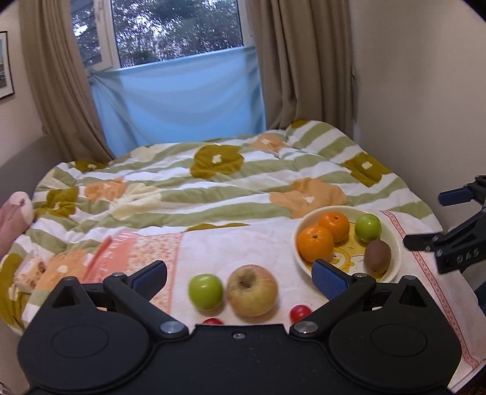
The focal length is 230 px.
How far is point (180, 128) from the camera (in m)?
1.465
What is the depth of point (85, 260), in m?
0.685
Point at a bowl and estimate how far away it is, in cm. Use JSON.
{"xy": [350, 251], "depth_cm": 36.8}
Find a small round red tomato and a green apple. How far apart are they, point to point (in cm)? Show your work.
Small round red tomato: pixel (299, 311), depth ~ 27.8 cm
Green apple: pixel (205, 287), depth ~ 30.6 cm
Difference in the image plane ~ 13.3 cm
Depth difference = 30.6 - 27.8 = 2.8 cm
Total distance = sqrt(difference in the image plane**2 + depth difference**2) = sqrt(13.3**2 + 2.8**2) = 13.6 cm
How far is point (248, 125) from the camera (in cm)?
153.3
